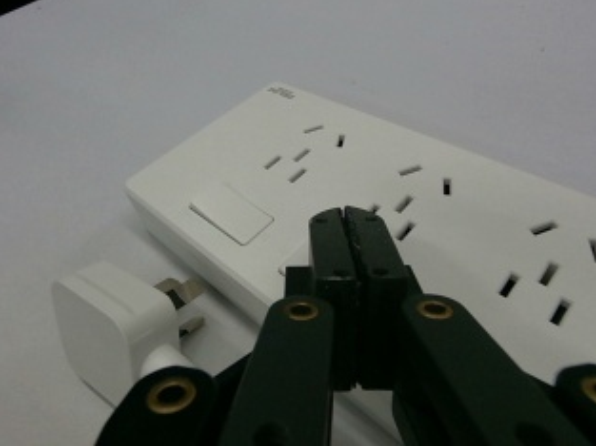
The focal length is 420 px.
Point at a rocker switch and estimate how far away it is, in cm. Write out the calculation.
Location: (229, 212)
Edge pixels: (217, 230), (243, 194)
Span in the image = √((243 − 217)² + (230 − 194)²) = 44 px
True span ≈ 1.5 cm
Distance from the camera = focal length × true span / span in the image = 420 × 1.5 / 44 = 14.3 cm
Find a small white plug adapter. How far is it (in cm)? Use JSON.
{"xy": [109, 323], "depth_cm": 10.3}
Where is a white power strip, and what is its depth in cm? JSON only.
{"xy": [476, 208], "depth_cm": 12.4}
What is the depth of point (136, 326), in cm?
10.2
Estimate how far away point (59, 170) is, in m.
0.207
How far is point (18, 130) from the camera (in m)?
0.241
